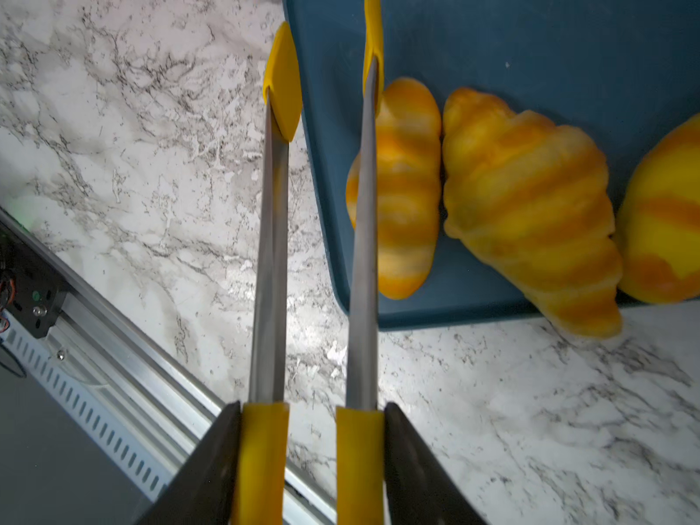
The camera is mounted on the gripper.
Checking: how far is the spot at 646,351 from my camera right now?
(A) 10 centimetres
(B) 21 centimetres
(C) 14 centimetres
B

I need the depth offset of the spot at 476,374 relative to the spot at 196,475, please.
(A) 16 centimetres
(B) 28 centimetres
A

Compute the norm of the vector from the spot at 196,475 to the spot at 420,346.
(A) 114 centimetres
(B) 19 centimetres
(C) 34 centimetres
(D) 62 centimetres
B

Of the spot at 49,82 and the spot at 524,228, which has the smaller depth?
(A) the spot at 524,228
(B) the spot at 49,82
A

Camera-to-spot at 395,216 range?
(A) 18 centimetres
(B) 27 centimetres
A

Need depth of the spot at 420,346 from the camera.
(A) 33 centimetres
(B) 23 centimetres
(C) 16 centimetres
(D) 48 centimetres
B

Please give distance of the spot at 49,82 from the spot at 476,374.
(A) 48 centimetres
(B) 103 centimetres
A

